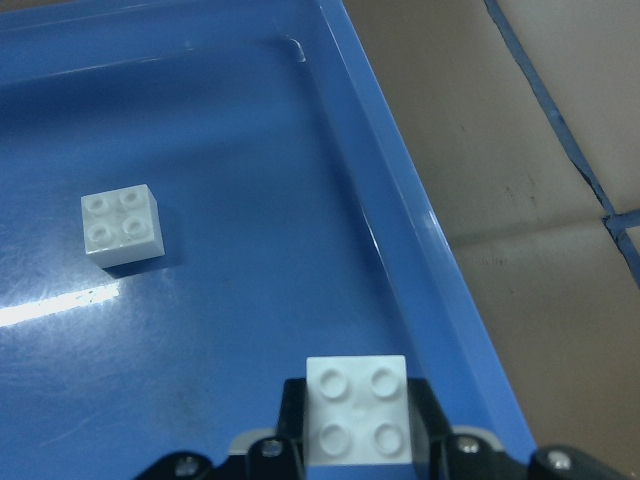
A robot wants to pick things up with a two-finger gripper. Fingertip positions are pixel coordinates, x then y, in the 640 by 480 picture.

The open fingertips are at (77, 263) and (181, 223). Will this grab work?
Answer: Yes

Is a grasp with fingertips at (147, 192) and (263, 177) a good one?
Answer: No

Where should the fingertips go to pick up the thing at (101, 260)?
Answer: [[71, 245], [183, 221]]

